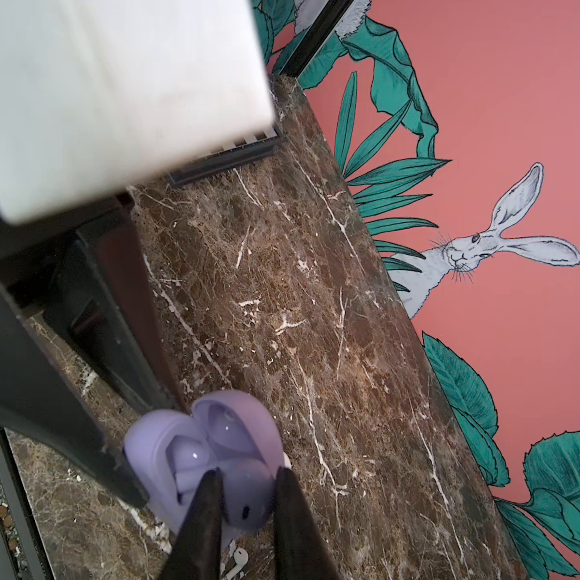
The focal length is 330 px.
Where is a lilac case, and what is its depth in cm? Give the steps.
Location: (226, 438)
Opposite edges: (149, 495), (279, 437)
Apparent size = √((279 − 149)² + (495 − 437)²) = 142 px
Actual size ≈ 4.3 cm
Depth = focal length × actual size / apparent size = 330 × 4.3 / 142 = 10.0 cm
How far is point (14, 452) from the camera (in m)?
0.30
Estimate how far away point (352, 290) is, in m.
0.64
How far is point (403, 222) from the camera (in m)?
0.71
